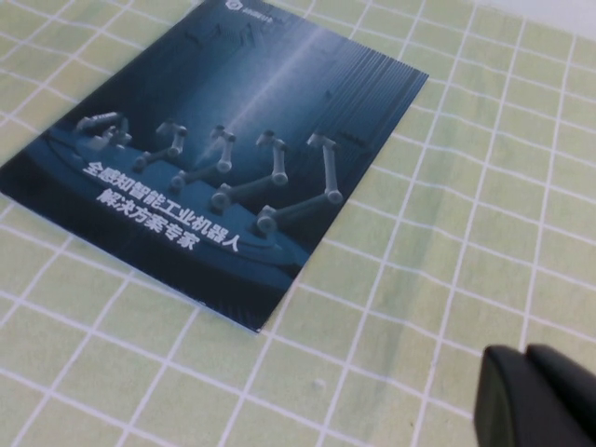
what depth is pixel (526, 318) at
363 mm

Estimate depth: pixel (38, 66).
445 mm

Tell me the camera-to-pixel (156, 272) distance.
352 mm

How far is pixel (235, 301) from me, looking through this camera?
347 mm

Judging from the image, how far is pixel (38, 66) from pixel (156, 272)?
214 mm

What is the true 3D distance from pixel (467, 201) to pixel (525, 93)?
146 mm

